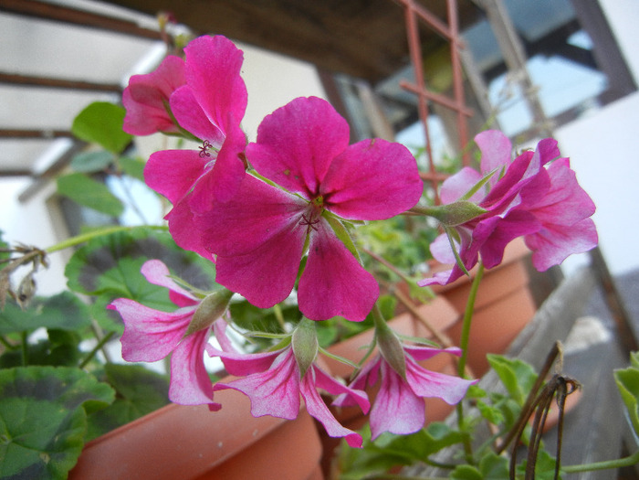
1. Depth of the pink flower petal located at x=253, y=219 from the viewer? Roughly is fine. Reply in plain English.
Somewhere near 12 cm.
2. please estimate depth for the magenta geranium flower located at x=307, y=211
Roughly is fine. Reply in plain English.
It's about 13 cm away.
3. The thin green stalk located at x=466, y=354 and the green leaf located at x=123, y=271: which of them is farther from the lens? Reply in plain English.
I'd go with the green leaf.
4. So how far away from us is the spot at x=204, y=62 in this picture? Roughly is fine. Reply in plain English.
Somewhere near 12 cm.
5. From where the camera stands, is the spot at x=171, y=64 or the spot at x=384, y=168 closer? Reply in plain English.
The spot at x=384, y=168 is closer.
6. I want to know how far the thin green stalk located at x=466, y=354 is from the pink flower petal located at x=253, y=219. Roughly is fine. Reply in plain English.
Close to 10 cm.
